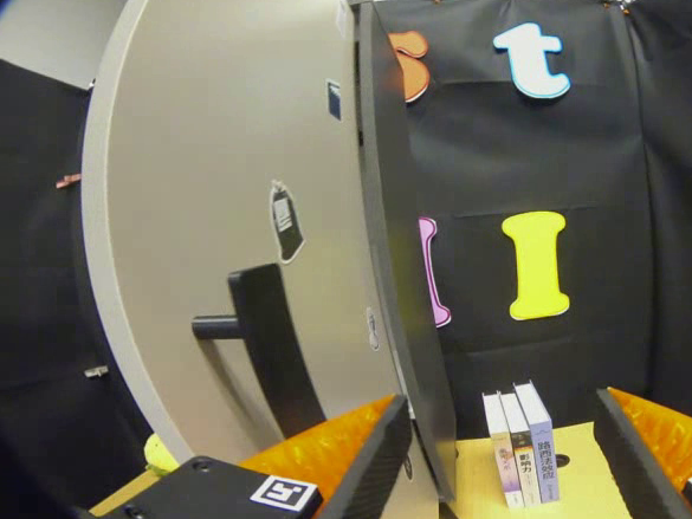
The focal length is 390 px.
How far is the point at x=625, y=309 located from the point at x=593, y=348, in cm?
=> Somewhere around 15.7 cm.
depth of the point at x=644, y=192
In cm, please.
=> Estimated at 79.2 cm.
What depth does the camera see the point at x=615, y=263 at, in cm?
=> The depth is 83.7 cm.
Looking at this photo, is the point at x=625, y=309 farther from the camera than the point at x=560, y=432? Yes or no?
=> yes
Does the point at x=515, y=285 lie beyond 50 cm of the camera? Yes or no?
=> yes
